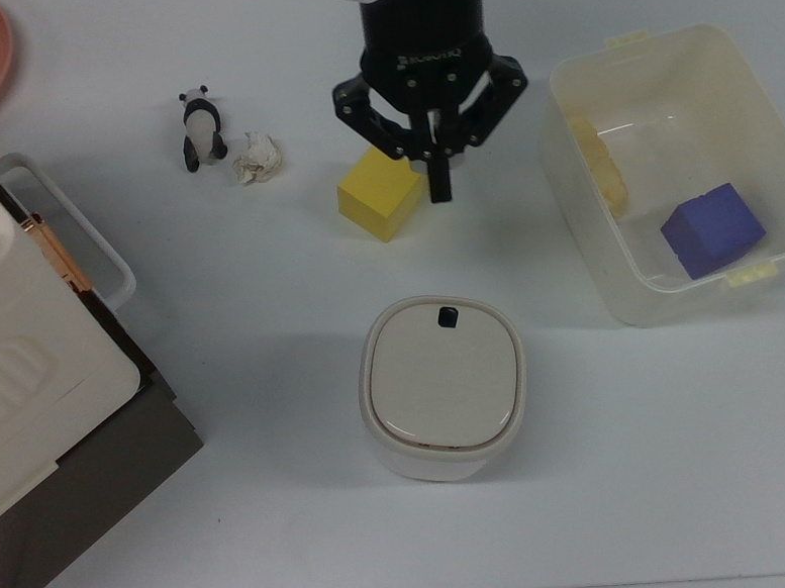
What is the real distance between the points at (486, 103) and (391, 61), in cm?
7.3
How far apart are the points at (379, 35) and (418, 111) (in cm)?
6.2
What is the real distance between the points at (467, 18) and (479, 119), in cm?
8.4
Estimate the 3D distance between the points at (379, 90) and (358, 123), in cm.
2.7
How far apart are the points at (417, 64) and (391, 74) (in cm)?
1.7
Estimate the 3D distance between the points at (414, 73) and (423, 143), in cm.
5.3
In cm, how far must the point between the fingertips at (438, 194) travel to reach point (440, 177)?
2.5
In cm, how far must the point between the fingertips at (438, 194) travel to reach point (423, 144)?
5.3
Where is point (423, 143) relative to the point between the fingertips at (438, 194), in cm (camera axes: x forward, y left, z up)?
-4.2, 1.2, 3.2
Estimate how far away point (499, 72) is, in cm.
57.5
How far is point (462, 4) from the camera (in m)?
0.515
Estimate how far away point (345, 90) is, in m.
0.573
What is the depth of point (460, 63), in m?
0.560
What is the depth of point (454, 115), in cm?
57.6
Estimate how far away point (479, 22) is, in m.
0.536
